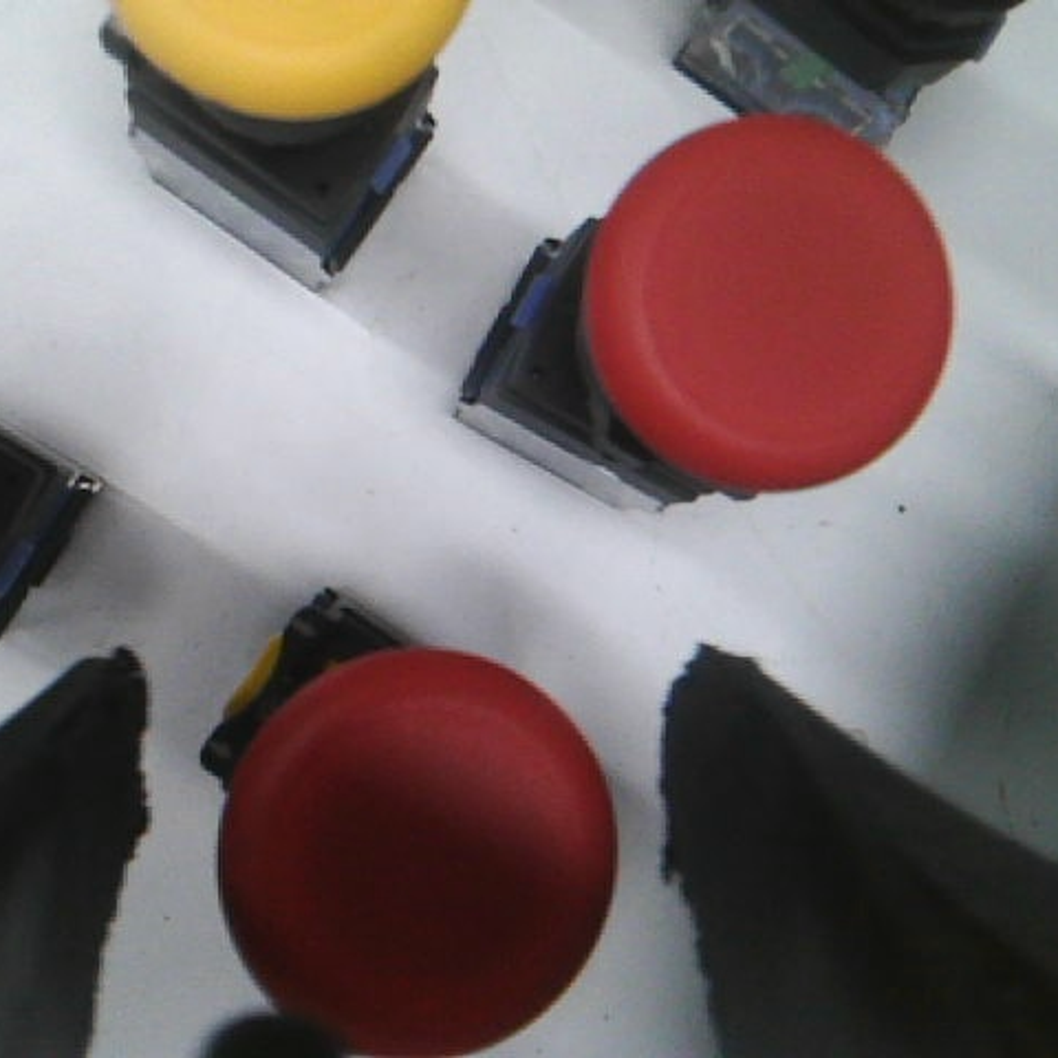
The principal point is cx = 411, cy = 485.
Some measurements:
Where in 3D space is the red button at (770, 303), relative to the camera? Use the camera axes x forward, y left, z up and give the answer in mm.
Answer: [112, -37, 19]
